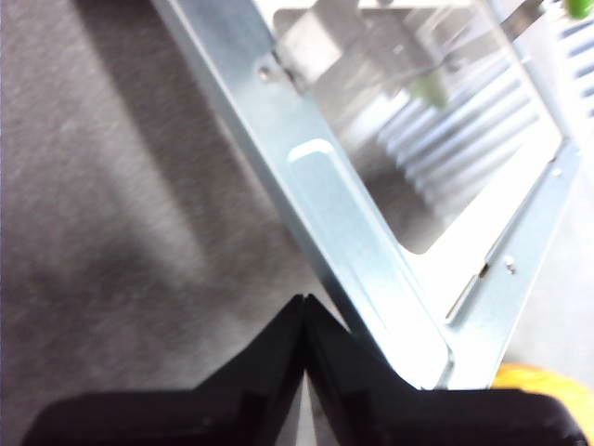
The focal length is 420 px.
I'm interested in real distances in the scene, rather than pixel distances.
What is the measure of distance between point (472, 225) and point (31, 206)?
155mm

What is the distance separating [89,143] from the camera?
0.135m

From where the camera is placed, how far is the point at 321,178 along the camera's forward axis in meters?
0.103

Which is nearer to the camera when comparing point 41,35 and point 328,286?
point 328,286

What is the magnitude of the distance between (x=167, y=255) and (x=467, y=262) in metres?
0.105

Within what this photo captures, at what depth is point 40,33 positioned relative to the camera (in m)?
0.132

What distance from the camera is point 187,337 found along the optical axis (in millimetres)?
142

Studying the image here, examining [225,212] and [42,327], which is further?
[225,212]

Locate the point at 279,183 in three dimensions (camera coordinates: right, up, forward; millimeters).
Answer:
(-5, 9, 95)

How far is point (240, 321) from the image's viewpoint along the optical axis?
0.158 m

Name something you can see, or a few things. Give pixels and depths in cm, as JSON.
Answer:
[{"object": "oven door", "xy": [371, 252], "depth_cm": 10.6}]

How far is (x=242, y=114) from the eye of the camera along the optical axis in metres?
0.094

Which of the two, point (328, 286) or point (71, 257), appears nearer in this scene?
point (328, 286)

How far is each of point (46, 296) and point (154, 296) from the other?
31 millimetres

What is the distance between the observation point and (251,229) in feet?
0.565

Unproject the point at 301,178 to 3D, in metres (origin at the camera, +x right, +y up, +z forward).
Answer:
(-0.001, 0.010, 0.099)

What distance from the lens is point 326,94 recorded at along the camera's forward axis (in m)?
0.216

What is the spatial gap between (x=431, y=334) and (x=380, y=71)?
0.590 feet
